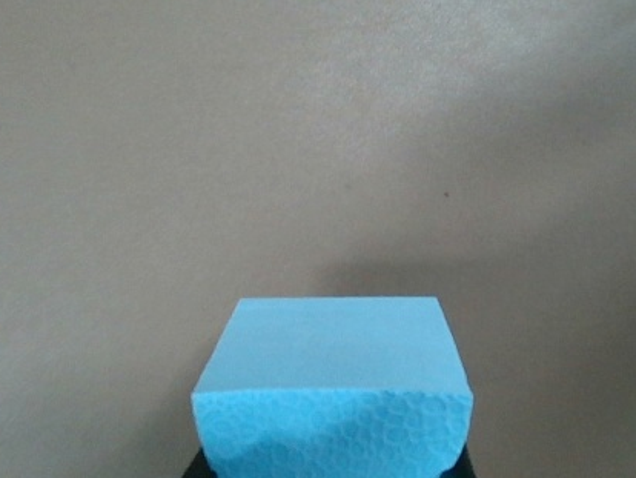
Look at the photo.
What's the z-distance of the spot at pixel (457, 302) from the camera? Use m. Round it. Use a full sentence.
The spot at pixel (457, 302) is at a depth of 0.23 m.

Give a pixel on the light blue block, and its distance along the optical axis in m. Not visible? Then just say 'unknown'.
(332, 385), 0.12 m

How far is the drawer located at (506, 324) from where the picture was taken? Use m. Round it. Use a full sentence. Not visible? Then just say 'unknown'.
unknown

